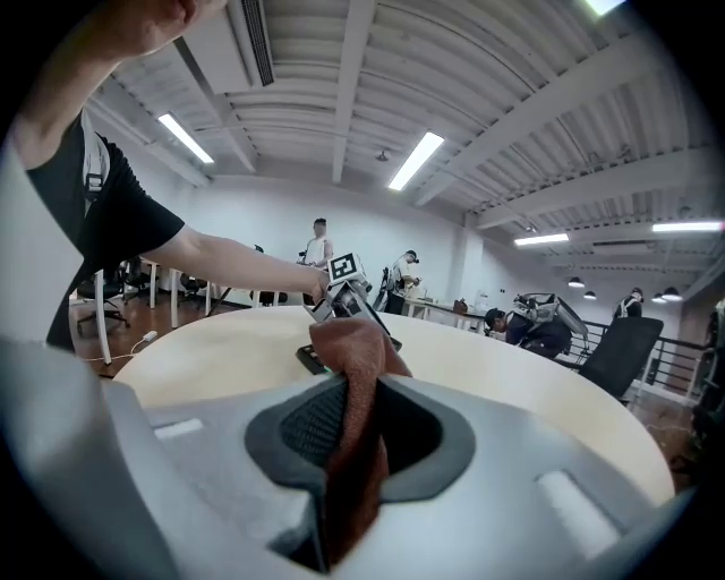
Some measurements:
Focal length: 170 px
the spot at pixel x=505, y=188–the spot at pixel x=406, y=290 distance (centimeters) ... 265
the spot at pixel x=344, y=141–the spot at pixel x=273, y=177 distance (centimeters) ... 181
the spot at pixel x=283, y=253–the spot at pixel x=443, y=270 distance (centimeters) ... 341
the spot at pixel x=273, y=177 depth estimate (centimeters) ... 286
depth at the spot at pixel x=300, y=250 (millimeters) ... 3125
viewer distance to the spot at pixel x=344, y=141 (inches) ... 77
